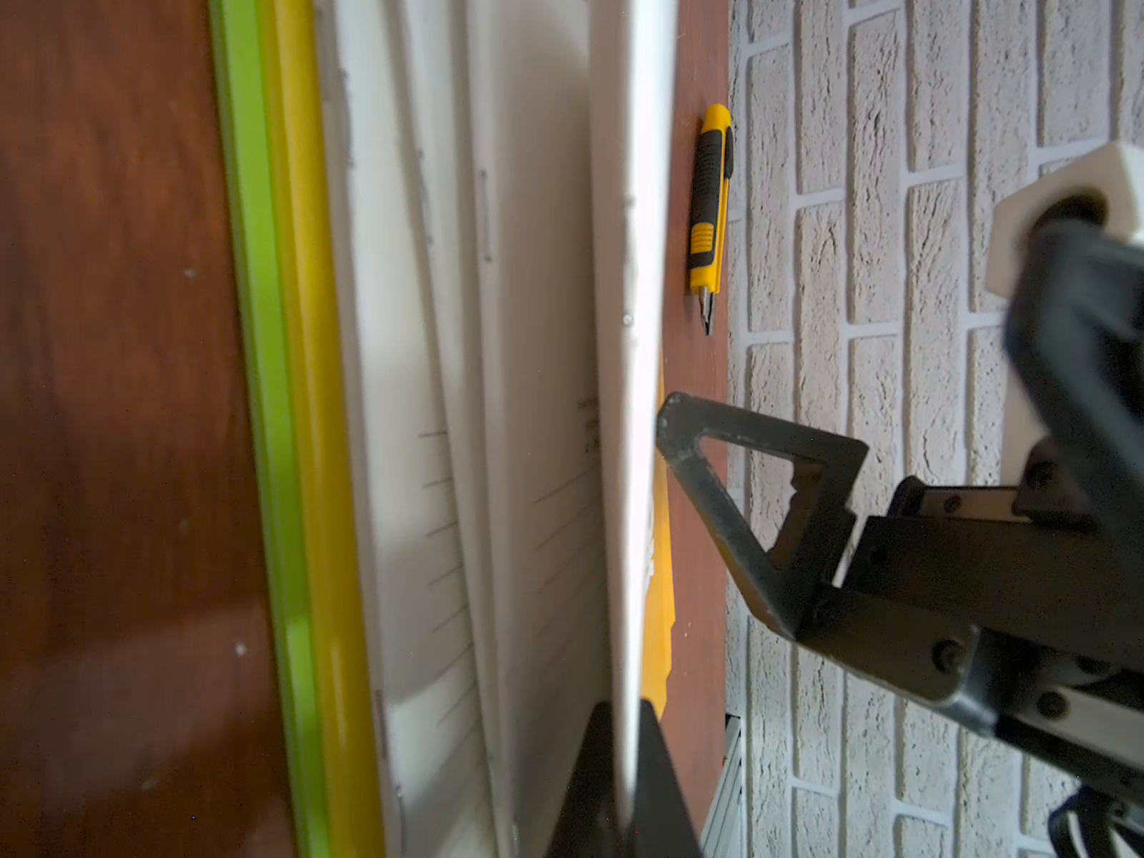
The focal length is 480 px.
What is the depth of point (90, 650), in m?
0.062
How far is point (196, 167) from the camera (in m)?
0.070
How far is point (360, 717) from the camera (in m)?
0.084
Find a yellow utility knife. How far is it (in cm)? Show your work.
Location: (713, 165)
Edge pixels: (699, 301), (719, 103)
Apparent size = sqrt((719 - 699)**2 + (301 - 103)**2) = 199 px
Actual size ~ 12.9 cm
Depth = focal length * actual size / apparent size = 480 * 12.9 / 199 = 31.1 cm
